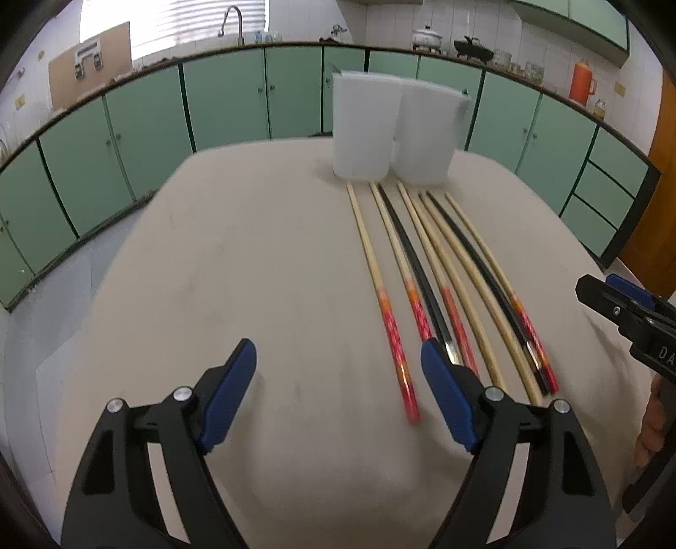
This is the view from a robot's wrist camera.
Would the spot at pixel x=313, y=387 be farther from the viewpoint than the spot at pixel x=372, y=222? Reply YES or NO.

NO.

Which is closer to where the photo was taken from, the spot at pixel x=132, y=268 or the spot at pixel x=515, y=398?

The spot at pixel x=515, y=398.

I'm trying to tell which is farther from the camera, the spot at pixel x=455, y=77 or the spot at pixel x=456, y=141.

The spot at pixel x=455, y=77.

